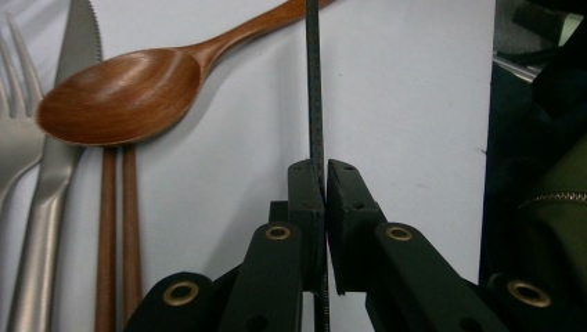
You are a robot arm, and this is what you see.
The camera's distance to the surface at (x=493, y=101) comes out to twenty-five centimetres.
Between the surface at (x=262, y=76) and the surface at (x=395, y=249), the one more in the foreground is the surface at (x=395, y=249).
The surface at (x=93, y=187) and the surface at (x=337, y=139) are eleven centimetres apart.
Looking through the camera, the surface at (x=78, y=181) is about twelve centimetres away.
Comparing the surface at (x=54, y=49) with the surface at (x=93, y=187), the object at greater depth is the surface at (x=54, y=49).
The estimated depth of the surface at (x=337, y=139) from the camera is fifteen centimetres.
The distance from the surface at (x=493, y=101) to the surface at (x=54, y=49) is thirty centimetres.
